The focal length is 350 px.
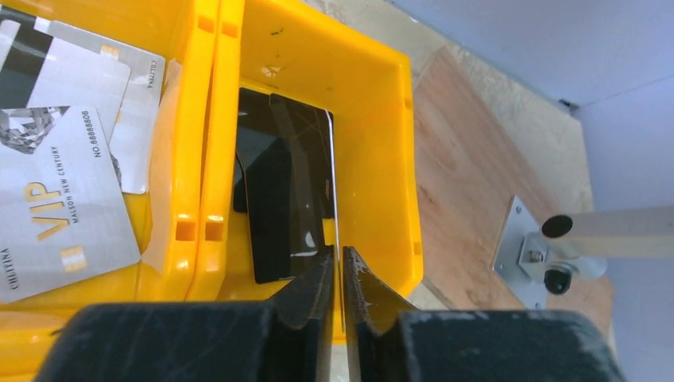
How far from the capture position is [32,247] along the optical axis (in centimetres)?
15.2

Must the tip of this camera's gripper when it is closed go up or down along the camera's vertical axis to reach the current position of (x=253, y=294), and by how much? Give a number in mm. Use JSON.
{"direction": "down", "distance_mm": 34}

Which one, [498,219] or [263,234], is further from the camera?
[498,219]

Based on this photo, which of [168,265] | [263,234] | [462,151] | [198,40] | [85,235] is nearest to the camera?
[168,265]

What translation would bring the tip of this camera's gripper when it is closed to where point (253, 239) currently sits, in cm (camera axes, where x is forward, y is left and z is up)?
(6.6, 5.4, -0.1)

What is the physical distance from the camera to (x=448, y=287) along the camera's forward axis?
303mm

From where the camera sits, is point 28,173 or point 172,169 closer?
point 172,169

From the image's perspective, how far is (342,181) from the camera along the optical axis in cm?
25.4

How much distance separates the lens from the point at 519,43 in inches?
17.80

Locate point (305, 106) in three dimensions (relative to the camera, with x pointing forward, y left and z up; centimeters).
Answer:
(25.9, 2.8, 6.7)

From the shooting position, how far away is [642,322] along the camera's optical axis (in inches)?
19.82

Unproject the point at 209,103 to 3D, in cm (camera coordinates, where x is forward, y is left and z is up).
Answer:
(14.2, 5.5, 3.8)

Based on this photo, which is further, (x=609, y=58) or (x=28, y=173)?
(x=609, y=58)

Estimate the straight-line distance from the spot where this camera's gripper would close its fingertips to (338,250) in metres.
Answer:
0.099

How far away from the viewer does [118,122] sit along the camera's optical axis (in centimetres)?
18.2

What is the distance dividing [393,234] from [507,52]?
39.3 centimetres

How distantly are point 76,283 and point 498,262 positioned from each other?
34.0 cm

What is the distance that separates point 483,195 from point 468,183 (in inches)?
1.04

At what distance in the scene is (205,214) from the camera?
12.8 cm

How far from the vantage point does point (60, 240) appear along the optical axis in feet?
0.519

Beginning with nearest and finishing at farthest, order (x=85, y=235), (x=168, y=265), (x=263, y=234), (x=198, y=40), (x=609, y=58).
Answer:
(x=168, y=265) < (x=198, y=40) < (x=85, y=235) < (x=263, y=234) < (x=609, y=58)

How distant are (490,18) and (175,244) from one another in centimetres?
43.5

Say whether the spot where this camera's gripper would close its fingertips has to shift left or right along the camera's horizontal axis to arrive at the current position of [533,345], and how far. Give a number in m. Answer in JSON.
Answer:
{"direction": "right", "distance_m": 0.019}

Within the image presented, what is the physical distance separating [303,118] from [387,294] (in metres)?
0.190

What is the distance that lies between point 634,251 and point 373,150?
23.3 cm

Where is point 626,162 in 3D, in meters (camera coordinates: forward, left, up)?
(0.545, -0.452, 0.053)

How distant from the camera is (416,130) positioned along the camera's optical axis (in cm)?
31.5
